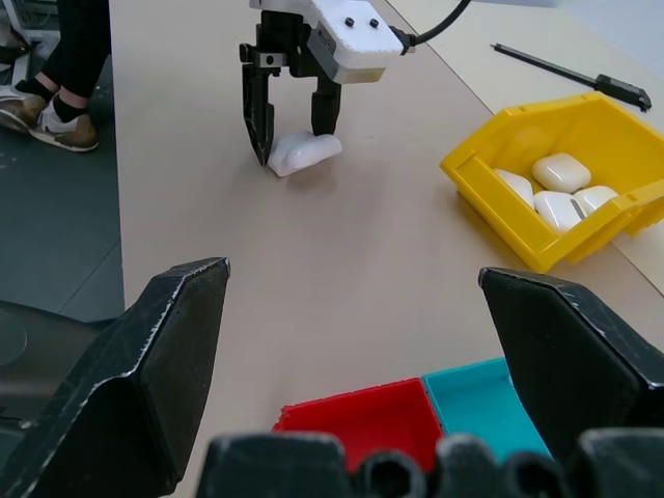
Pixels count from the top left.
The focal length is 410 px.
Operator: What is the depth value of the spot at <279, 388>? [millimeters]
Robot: roughly 222 mm
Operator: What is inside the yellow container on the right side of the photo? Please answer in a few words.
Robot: Several glossy white rounded objects
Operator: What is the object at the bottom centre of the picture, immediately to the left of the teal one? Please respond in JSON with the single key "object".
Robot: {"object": "red tray"}
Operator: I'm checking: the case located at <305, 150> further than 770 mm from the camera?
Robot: no
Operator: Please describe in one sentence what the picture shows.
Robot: A robotic gripper holds a white object over a light-coloured table with a yellow bin of white objects, a red tray and a teal tray, while another gripper's dark fingers appear in the foreground and a person's feet are visible at the upper left.
